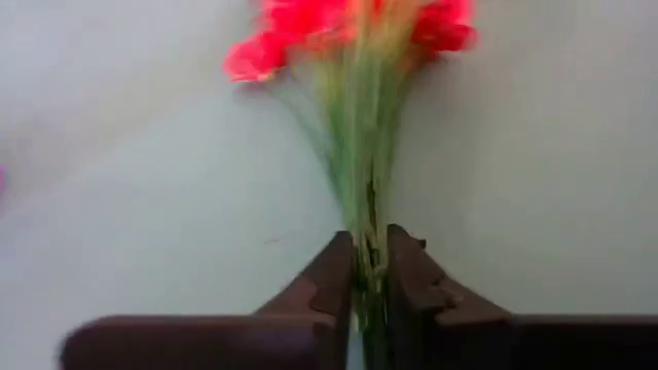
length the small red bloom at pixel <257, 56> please At its longest, the small red bloom at pixel <257, 56> measures roughly 1.2 inches.
